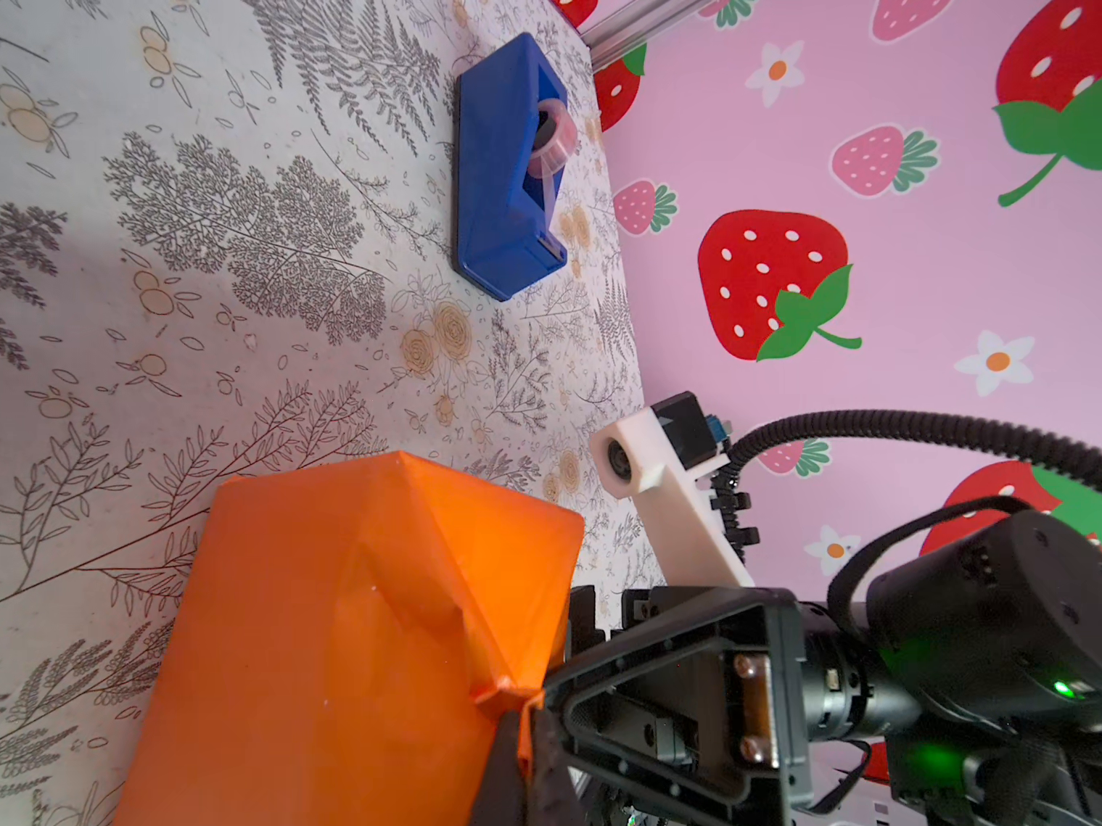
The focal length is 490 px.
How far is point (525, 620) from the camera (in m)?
0.109
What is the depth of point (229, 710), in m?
0.141
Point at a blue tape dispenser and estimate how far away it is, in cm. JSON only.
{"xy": [515, 131], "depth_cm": 33.5}
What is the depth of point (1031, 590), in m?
0.150
